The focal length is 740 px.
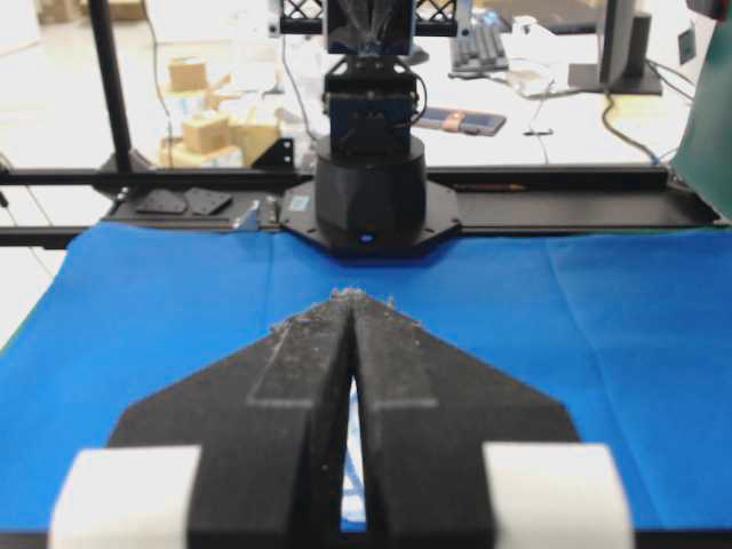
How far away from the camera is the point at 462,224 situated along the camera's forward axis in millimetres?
830

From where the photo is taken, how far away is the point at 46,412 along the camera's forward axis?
57.1 centimetres

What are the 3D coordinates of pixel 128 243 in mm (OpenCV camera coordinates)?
(-251, -47, 802)

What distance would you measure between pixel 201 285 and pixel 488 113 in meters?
0.70

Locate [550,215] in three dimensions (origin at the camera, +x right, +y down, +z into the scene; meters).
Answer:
(0.225, -0.085, 0.886)

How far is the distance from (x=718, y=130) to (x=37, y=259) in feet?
2.60

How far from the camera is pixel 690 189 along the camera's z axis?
0.94 metres

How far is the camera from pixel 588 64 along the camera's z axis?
1.53m

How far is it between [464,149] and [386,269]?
1.387 feet

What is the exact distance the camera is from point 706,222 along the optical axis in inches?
34.47

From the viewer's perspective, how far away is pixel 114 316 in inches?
26.96

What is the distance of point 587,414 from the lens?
57.5 centimetres

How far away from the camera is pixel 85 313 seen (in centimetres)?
68.8

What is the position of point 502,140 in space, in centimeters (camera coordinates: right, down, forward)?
(21.8, -22.7, 115.2)

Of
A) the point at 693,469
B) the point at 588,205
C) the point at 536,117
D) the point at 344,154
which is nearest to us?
the point at 693,469

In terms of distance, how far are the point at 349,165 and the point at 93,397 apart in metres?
0.34

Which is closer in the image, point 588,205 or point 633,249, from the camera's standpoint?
point 633,249

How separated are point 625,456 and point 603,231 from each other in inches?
13.85

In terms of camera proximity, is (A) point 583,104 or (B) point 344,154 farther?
(A) point 583,104

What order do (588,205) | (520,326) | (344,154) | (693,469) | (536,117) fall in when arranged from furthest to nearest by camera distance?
(536,117) → (588,205) → (344,154) → (520,326) → (693,469)

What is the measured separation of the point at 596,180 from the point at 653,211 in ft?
0.28

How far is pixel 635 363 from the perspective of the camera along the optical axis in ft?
2.07
